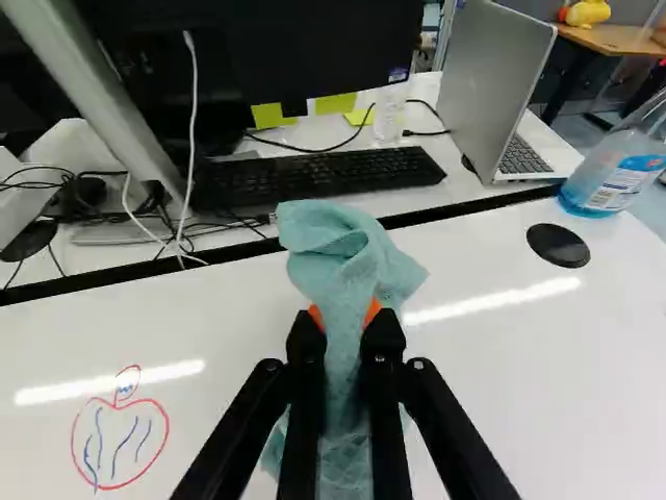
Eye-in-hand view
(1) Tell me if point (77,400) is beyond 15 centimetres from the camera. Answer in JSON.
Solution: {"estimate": true}
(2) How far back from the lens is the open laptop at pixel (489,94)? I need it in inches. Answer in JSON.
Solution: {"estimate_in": 16.2}
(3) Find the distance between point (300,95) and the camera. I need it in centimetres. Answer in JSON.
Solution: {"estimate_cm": 37.3}
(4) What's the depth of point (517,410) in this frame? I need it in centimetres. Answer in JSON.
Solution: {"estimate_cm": 25.2}
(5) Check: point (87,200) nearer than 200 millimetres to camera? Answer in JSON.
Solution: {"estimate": false}
